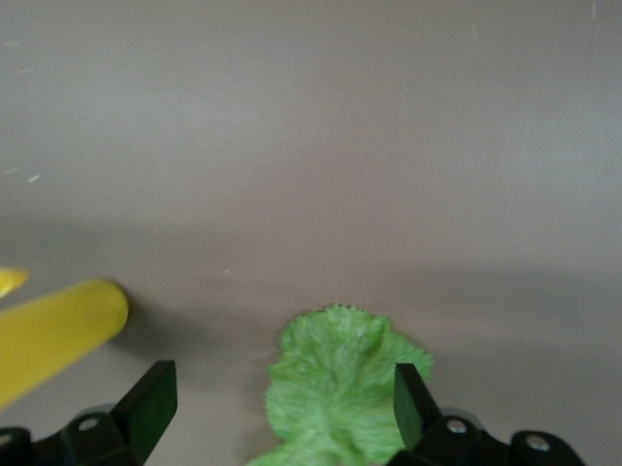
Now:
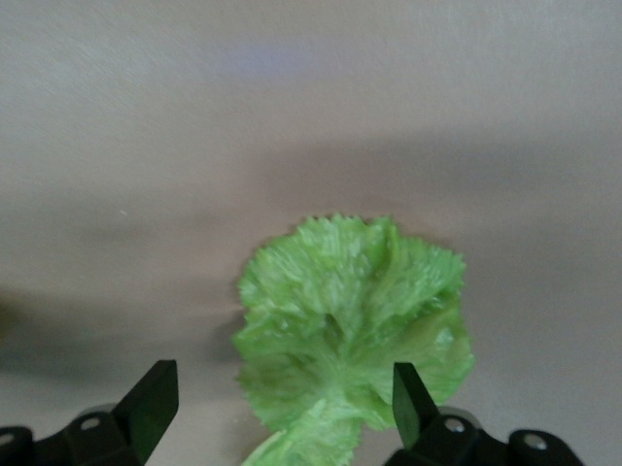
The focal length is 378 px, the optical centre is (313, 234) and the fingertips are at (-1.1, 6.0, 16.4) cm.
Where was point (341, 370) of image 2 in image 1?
[331, 413]
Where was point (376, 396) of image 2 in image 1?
[352, 441]
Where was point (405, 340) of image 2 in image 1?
[380, 405]
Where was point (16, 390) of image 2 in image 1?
[124, 363]
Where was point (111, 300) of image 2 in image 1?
[201, 322]
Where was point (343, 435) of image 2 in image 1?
[322, 464]
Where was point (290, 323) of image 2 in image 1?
[306, 369]
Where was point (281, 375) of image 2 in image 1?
[292, 403]
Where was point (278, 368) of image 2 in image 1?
[291, 397]
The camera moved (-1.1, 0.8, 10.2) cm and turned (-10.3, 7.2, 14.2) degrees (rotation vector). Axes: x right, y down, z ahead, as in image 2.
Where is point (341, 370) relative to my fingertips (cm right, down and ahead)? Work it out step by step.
Match in image 1: (331, 413)
Lens distortion: small
Corrected for the turn = (331, 413) rotated by (10.3, -7.2, -14.2) degrees = (317, 332)
Disparity in y = 332 - 370 = -38 px
Pixels from centre = 332 - 234 = 98 px
Depth = (focal length * move down - pixels from centre * move ahead) / disparity = (378 * 0.8 - 98 * 10.2) / (-38) = (302.4 - 999.6) / (-38) = -697.2 / (-38) = 18.3 cm
Right of the camera = (x - centre x) * depth / focal length = (341 - 313) * 18.3 / 378 = 1.4 cm
Down from the camera = (y - centre y) * depth / focal length = (370 - 234) * 18.3 / 378 = 6.6 cm
From the fingertips = (right, down, depth) - fingertips = (1.4, 6.6, 18.3) - (-1.1, 6.0, 16.4) = (2.5, 0.6, 1.9) cm
Would the fingertips close on that exact spot? no
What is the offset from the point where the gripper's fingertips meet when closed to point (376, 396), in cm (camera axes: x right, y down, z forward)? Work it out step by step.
Match in image 1: (352, 441)
Lens distortion: small
Corrected for the turn = (352, 441) rotated by (10.3, -7.2, -14.2) degrees = (341, 350)
Disparity in y = 350 - 396 = -46 px
Pixels from centre = 350 - 234 = 116 px
Depth = (focal length * move down - pixels from centre * move ahead) / disparity = (378 * 0.8 - 116 * 10.2) / (-46) = (302.4 - 1183.2) / (-46) = -880.8 / (-46) = 19.1 cm
Right of the camera = (x - centre x) * depth / focal length = (376 - 313) * 19.1 / 378 = 3.2 cm
Down from the camera = (y - centre y) * depth / focal length = (396 - 234) * 19.1 / 378 = 8.2 cm
From the fingertips = (right, down, depth) - fingertips = (3.2, 8.2, 19.1) - (-1.1, 6.0, 16.4) = (4.3, 2.2, 2.7) cm
Would the fingertips close on that exact spot? no
